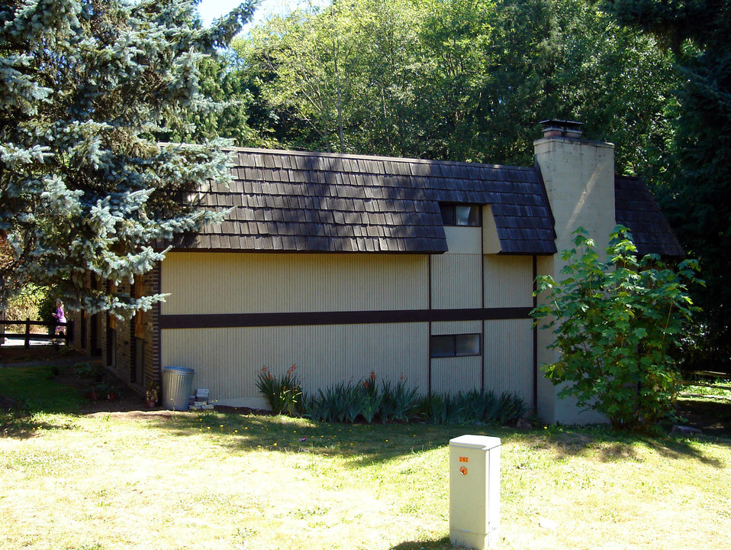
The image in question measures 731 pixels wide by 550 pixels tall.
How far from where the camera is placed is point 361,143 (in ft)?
109

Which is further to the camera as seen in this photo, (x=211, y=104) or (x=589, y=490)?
(x=211, y=104)

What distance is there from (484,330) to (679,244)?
5.40 metres

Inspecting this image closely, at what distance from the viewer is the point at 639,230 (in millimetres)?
16359

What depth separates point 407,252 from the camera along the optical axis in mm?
13789

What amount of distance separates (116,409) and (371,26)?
25250 mm

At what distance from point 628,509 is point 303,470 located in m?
3.94

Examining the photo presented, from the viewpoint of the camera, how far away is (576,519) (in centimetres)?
738

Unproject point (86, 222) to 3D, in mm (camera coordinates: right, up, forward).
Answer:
(-3958, 742, 9617)

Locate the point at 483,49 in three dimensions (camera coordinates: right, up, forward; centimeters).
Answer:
(554, 1060, 3186)

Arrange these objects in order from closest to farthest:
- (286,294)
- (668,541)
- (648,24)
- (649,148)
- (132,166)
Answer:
(668,541), (132,166), (286,294), (648,24), (649,148)

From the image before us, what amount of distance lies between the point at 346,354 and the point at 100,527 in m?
7.97

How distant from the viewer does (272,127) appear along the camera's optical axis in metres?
38.2

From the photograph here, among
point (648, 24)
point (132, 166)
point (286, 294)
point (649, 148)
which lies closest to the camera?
point (132, 166)

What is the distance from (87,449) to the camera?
891cm

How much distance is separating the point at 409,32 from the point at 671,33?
60.2 ft

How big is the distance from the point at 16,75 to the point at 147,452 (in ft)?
17.3

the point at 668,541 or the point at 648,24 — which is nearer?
the point at 668,541

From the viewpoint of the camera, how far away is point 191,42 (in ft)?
36.7

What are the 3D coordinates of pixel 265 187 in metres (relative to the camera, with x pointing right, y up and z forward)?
(-1.91, 1.67, 12.98)

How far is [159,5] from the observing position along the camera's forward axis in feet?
36.3

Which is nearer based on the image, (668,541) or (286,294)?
(668,541)

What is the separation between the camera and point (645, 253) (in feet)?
52.0
